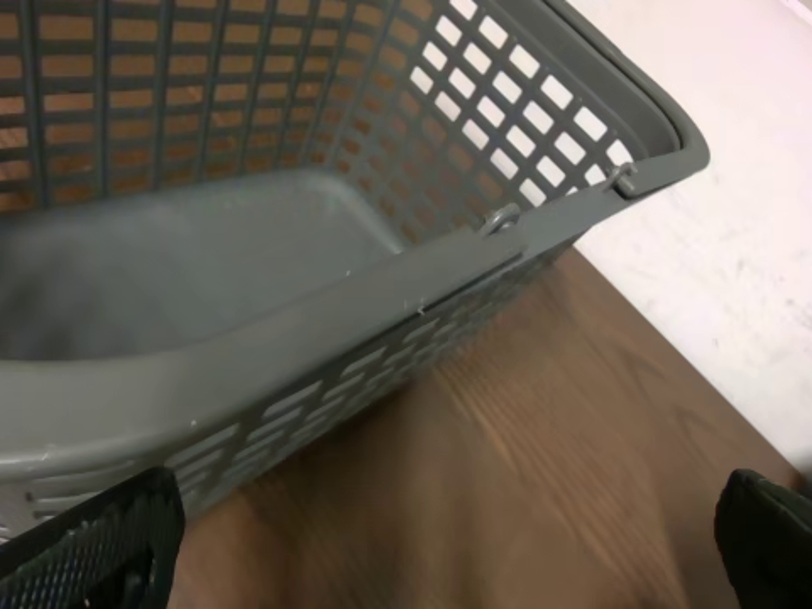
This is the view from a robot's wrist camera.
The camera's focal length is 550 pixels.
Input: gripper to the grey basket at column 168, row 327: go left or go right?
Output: Should be left.
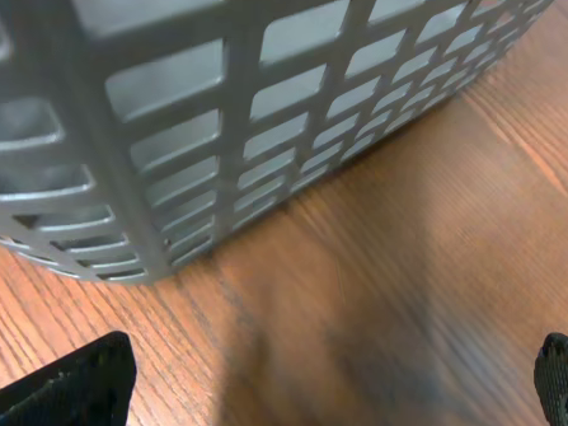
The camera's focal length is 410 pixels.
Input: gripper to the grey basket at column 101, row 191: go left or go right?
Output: Should be left.
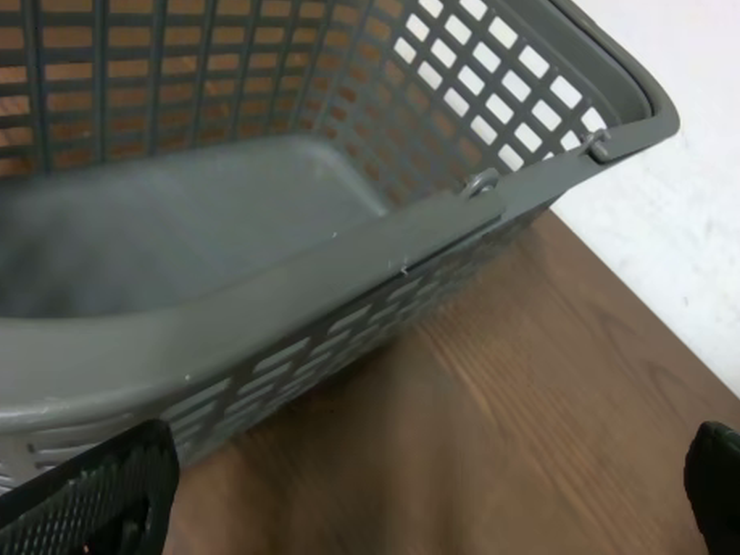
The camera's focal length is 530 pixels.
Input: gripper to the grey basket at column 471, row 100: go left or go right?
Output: Should be right.
